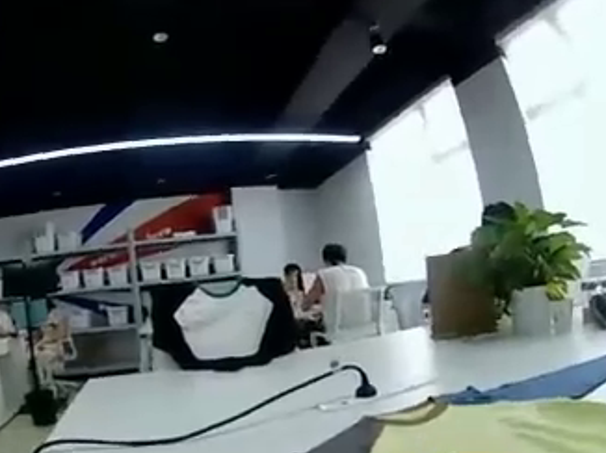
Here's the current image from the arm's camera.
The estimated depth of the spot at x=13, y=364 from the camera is 2.8 m.
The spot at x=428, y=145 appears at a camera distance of 3.8 m.
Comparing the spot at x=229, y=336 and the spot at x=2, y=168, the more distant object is the spot at x=2, y=168.
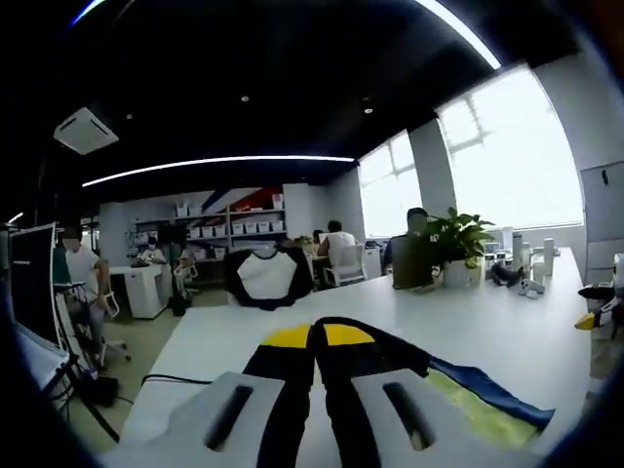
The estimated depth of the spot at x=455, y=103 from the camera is 1.9 m.
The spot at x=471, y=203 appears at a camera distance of 2.0 m.
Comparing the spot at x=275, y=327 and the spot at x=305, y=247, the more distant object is the spot at x=305, y=247.
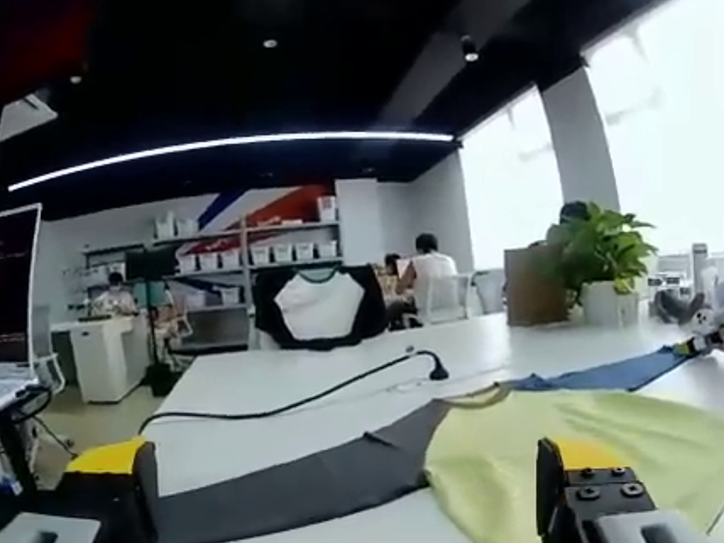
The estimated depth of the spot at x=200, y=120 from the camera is 3.4 m.
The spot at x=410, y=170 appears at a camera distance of 5.7 m.
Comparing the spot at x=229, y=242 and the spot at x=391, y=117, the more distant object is the spot at x=229, y=242.
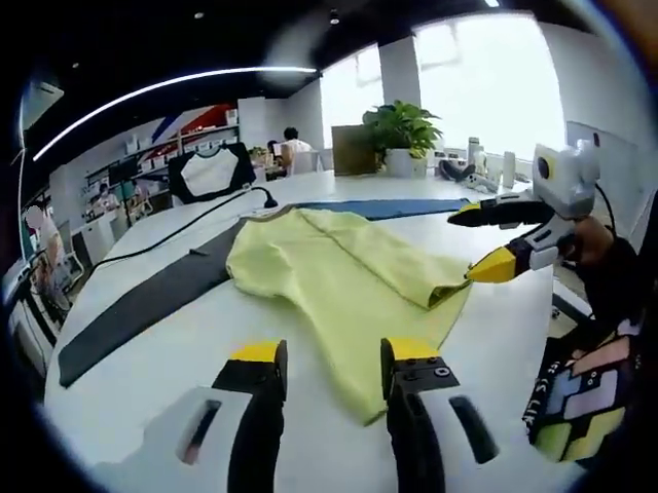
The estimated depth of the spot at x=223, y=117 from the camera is 3.9 m.
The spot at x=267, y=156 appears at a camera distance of 2.9 m.
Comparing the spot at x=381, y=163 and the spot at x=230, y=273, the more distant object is the spot at x=381, y=163.
